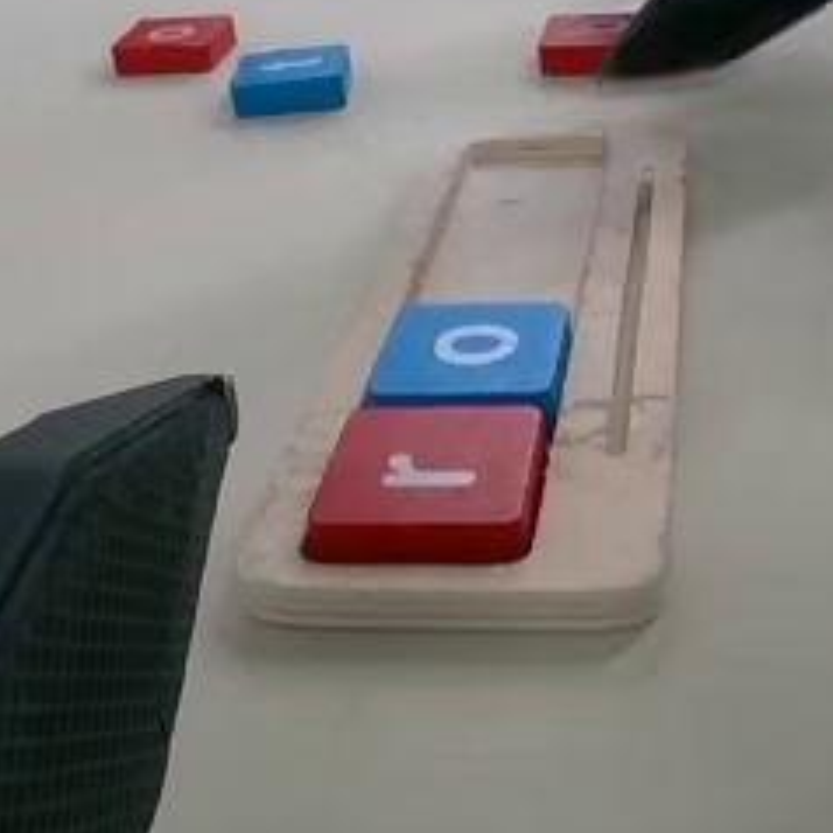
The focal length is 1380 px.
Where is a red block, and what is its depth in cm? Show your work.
Pixel: (435, 488)
Endpoints: (320, 484), (540, 484)
Size in the image = 540 - 320 = 220 px
Physical size ~ 3.1 cm
Depth = focal length * physical size / size in the image = 1380 * 3.1 / 220 = 19.4 cm
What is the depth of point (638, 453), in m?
0.204
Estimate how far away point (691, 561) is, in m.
0.192
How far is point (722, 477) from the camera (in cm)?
20.9
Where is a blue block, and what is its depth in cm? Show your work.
Pixel: (449, 355)
Endpoints: (387, 345), (565, 366)
Size in the image = sqrt((565 - 387)**2 + (366 - 345)**2) = 179 px
Physical size ~ 3.0 cm
Depth = focal length * physical size / size in the image = 1380 * 3.0 / 179 = 23.1 cm
